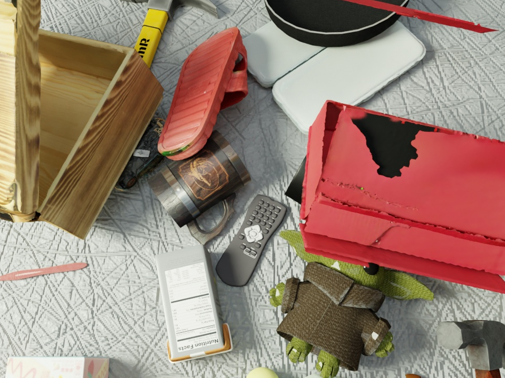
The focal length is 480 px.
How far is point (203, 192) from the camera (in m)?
0.574
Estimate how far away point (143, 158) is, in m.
0.631
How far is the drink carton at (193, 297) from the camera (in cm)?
57.6
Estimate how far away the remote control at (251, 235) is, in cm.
61.0
